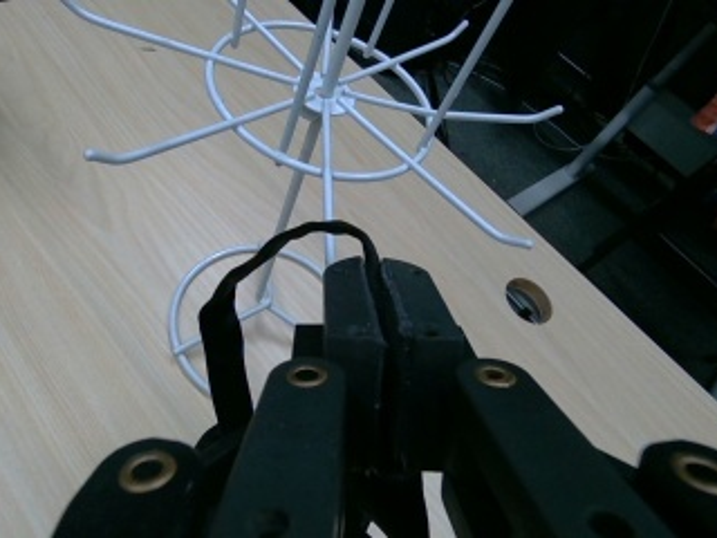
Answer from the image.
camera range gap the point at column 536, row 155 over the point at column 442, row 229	120.6 centimeters.
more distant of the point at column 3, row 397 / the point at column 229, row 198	The point at column 229, row 198.
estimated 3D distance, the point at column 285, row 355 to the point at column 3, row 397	17.8 centimeters.
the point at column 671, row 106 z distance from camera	133.4 centimeters.
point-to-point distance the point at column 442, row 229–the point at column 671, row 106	120.2 centimeters.
